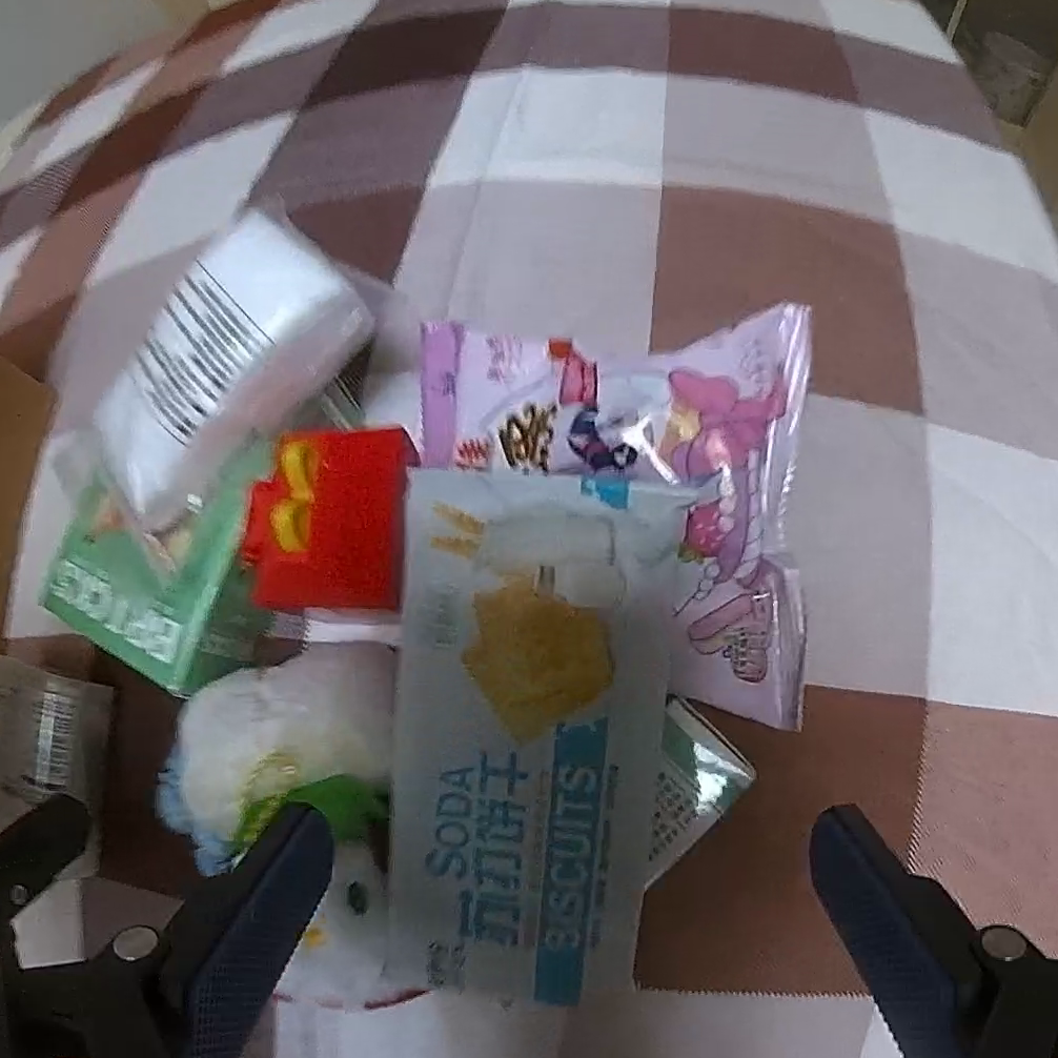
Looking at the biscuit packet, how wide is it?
2.2 inches
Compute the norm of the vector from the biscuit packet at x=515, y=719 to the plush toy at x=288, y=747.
2.3 inches
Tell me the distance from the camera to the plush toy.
5.6 inches
